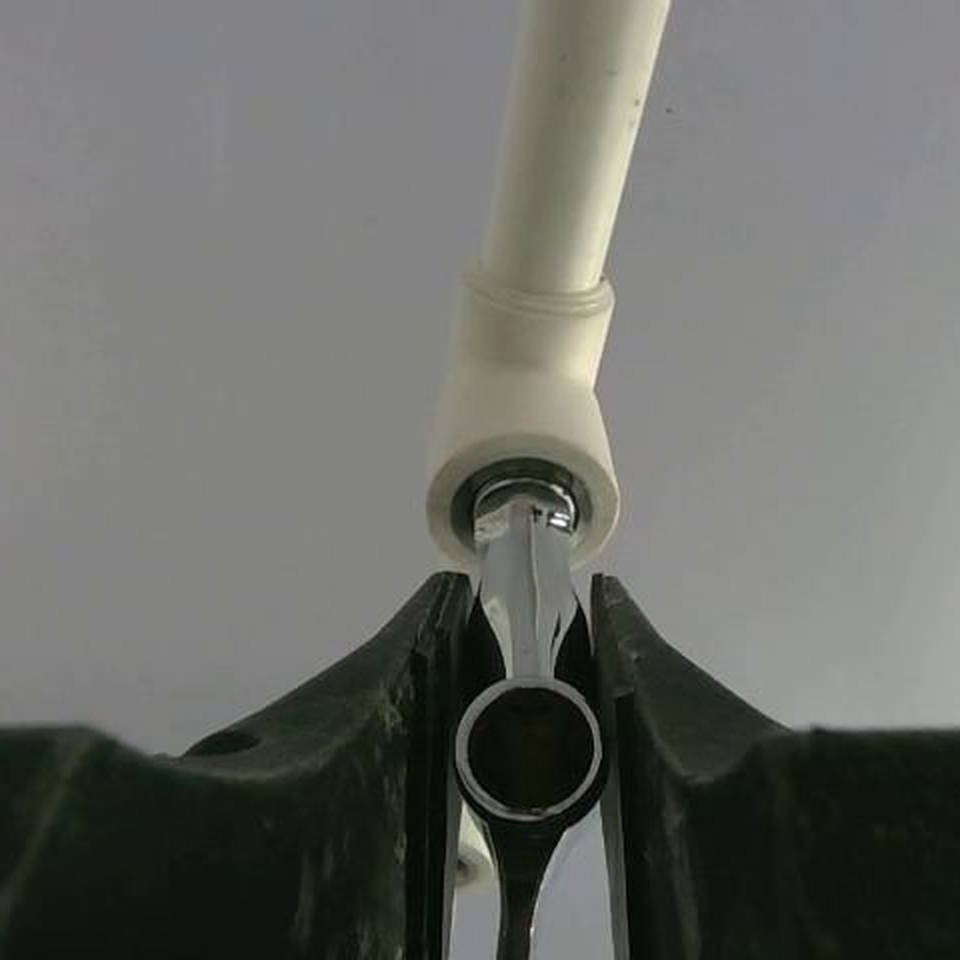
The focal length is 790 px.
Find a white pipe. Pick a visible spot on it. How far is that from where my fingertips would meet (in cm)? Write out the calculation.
Where the fingertips would meet: at (529, 588), depth ≈ 14.9 cm
White pipe: at (587, 51), depth ≈ 12.4 cm
Forward = object depth - fingertip depth = 12.4 - 14.9 = -2.5 cm
Right of the fingertips ≈ 1.0 cm
Down from the fingertips ≈ -8.9 cm
Total distance = √(forward² + right² + down²) = √((-2.5)² + 1.0² + (-8.9)²) = 9.3 cm
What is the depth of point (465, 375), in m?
0.159
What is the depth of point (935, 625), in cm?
66.6
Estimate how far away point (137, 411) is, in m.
0.513
